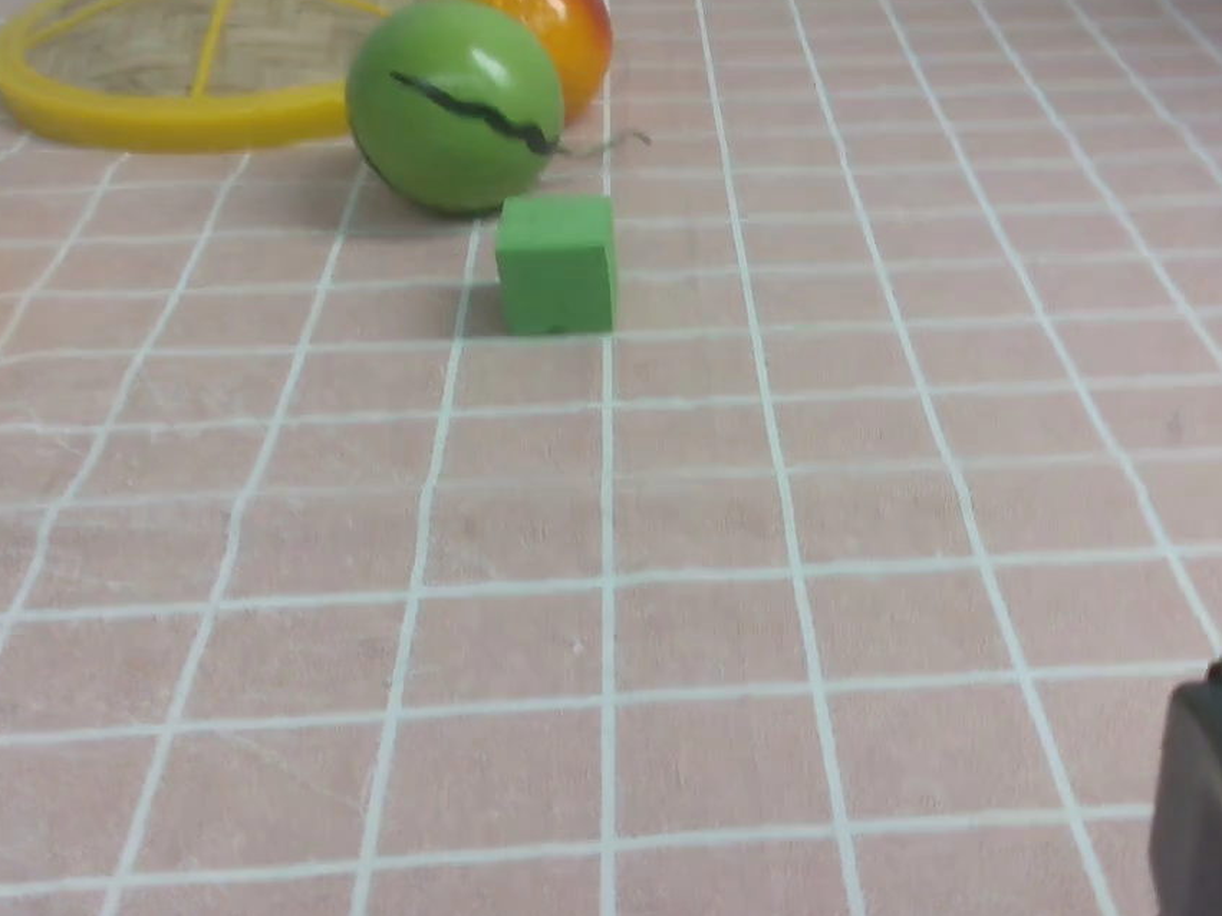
From the lens, the green cube is about 41 cm away.
From the image, the width of the green cube is estimated at 4 cm.
